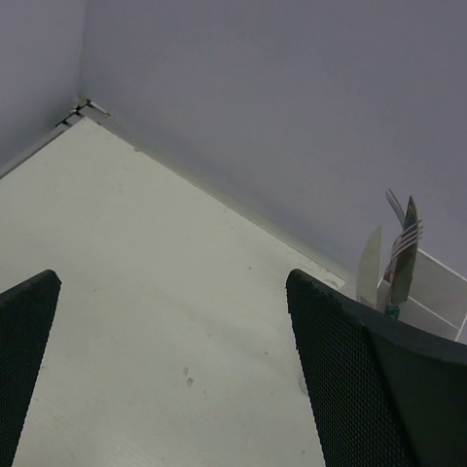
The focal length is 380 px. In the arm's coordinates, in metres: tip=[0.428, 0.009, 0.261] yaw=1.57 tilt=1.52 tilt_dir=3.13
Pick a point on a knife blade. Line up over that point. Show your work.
Knife blade: pixel (370, 258)
Going straight down, the gripper lands at: (92, 432)
Gap right in the image: about 0.199 m
Gap up in the image: about 0.115 m
Image right, in the arm's axes = (cos(yaw), sin(yaw)) = (cos(1.57), sin(1.57)) = (0.001, 1.000)
Image up, in the arm's axes = (-sin(yaw), cos(yaw)) = (-1.000, 0.001)
Move = gap right * image right + gap up * image up = 0.199 * (0.001, 1.000) + 0.115 * (-1.000, 0.001) = (-0.115, 0.199) m
New position = tip + move = (0.428, 0.009) + (-0.115, 0.199) = (0.313, 0.208) m
Length of the move = sqrt((-0.115)^2 + 0.199^2) = 0.230 m
Lined up before the move (within 0.02 m)? 0.230 >= 0.02, so no
